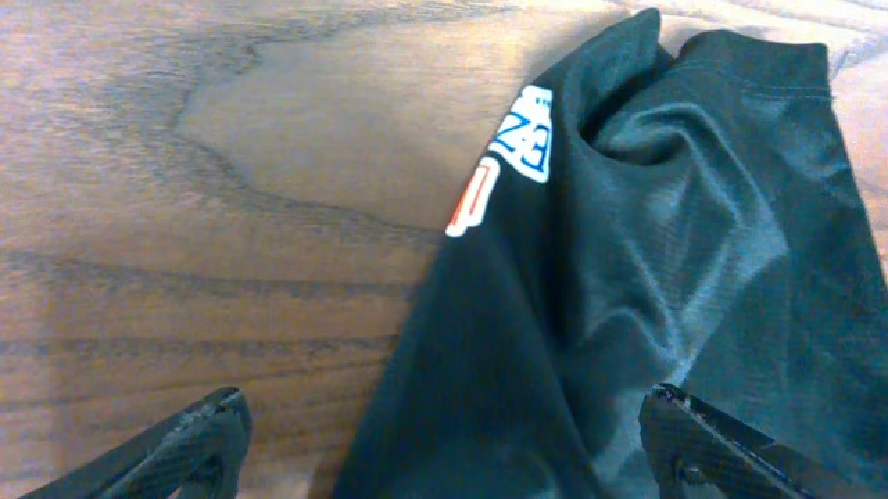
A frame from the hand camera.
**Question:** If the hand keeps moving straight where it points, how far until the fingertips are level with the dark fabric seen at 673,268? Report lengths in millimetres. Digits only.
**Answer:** 52

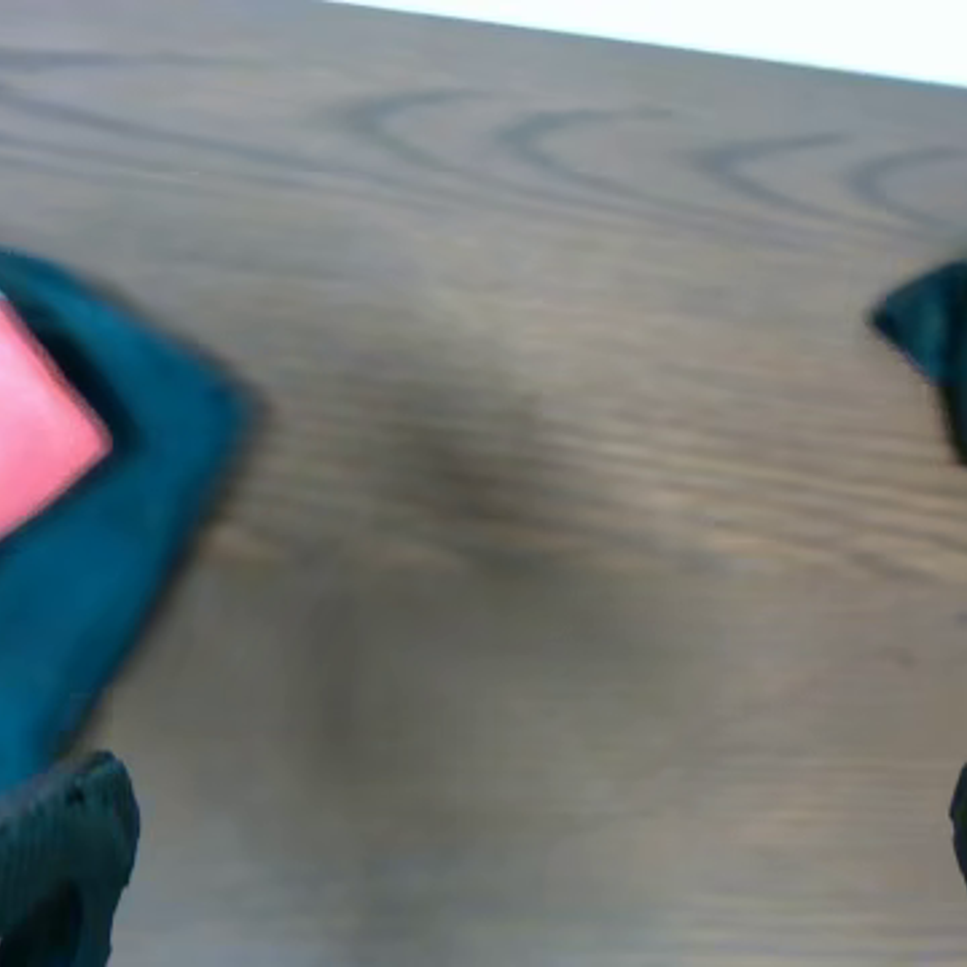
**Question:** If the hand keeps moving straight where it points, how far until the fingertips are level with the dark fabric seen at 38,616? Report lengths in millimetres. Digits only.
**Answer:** 145

